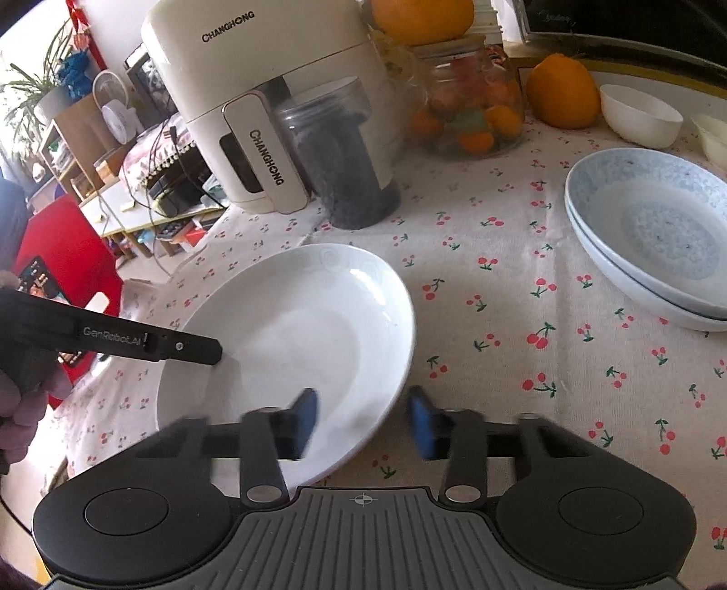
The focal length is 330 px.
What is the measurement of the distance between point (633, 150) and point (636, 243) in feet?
0.314

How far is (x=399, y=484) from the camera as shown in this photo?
5.49 inches

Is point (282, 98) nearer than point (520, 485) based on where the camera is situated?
No

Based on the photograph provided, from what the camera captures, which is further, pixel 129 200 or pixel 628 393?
pixel 129 200

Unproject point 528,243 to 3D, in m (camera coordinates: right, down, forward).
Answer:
(0.112, -0.048, 0.209)

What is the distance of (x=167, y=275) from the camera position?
109.8 centimetres

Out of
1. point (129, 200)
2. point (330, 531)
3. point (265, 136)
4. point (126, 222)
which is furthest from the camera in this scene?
point (126, 222)

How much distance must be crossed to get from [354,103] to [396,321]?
166 mm

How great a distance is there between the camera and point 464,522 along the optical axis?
4.9cm

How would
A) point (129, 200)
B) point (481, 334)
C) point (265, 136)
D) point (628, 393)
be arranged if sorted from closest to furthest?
point (628, 393)
point (481, 334)
point (265, 136)
point (129, 200)

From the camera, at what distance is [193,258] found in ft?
1.191

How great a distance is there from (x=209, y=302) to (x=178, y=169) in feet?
2.470

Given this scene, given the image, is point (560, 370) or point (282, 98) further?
point (282, 98)

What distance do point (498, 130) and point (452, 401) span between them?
0.281m

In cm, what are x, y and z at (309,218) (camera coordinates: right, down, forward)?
(-5.4, -9.4, 32.3)

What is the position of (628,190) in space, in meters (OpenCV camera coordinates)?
(0.210, -0.098, 0.196)

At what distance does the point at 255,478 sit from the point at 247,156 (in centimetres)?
25.8

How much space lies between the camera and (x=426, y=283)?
0.216 metres

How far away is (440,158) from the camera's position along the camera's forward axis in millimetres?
321

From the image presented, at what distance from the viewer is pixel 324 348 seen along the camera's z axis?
20.2cm

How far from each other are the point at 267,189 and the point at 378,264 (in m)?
0.140

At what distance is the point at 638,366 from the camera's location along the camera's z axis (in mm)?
132

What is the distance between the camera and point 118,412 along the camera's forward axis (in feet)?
0.764
